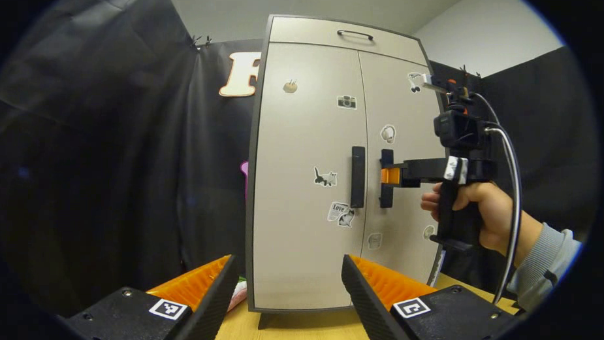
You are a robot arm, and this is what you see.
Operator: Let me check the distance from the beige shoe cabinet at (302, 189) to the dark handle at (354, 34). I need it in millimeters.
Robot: 561 millimetres
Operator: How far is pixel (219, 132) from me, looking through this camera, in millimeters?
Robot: 890 millimetres
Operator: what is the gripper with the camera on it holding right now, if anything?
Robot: nothing
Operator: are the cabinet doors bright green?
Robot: no, they're beige.
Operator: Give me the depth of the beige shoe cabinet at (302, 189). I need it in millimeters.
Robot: 447 millimetres
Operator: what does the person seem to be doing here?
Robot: opening a cabinet door with a hand-held gripper
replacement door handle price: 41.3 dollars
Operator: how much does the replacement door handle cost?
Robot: 41.3 dollars
